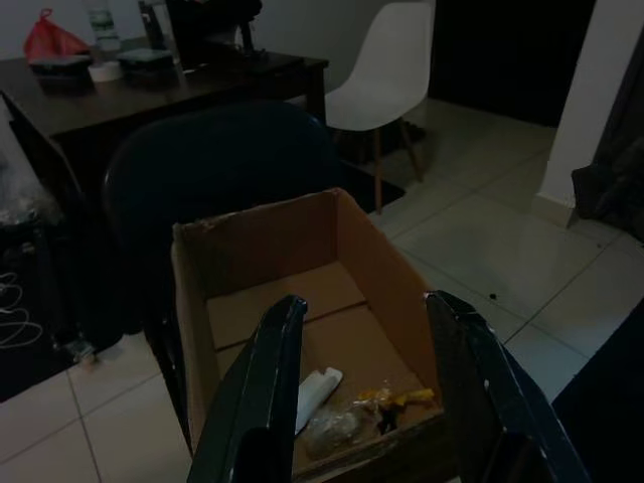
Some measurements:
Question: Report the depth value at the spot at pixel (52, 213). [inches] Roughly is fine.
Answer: 60in

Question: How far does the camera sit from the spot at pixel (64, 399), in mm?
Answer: 1073mm

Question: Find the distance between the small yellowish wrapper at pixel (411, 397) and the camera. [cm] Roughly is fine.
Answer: 57cm

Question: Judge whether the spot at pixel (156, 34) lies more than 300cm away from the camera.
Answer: nope

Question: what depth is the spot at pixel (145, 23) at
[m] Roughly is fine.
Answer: 1.10m

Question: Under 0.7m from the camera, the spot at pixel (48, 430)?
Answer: nope

